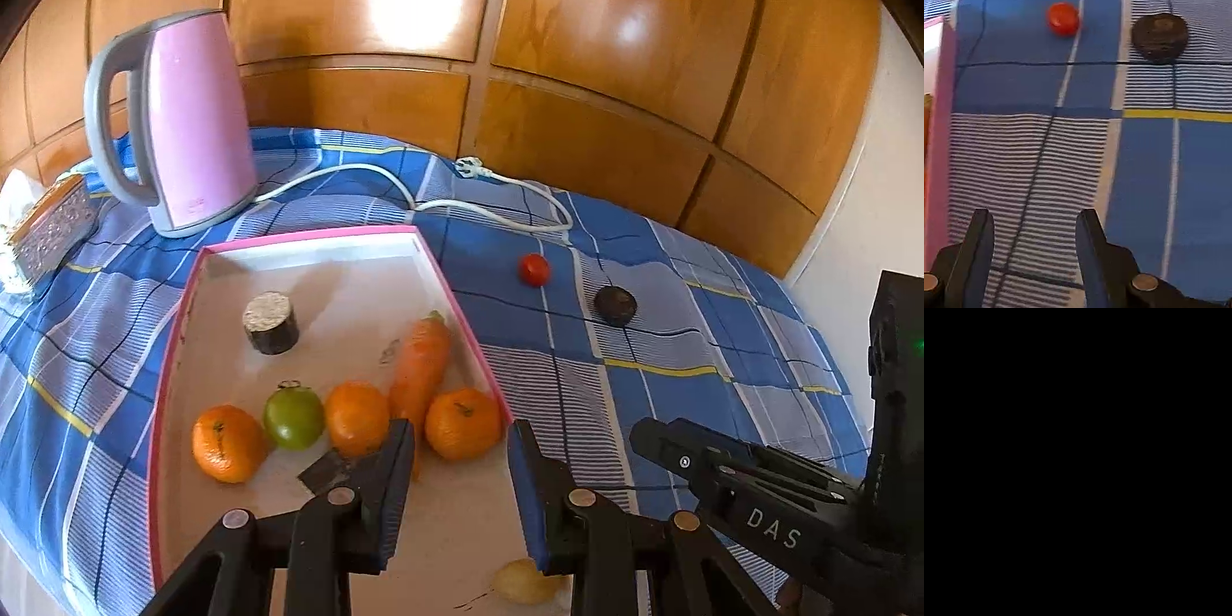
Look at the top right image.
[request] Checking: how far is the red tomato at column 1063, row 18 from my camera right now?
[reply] 25.4 centimeters.
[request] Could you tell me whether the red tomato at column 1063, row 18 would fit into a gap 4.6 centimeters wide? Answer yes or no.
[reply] Yes.
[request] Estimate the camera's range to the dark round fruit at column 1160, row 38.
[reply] 20.9 centimeters.
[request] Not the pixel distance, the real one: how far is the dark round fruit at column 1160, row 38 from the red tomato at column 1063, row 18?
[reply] 8.0 centimeters.
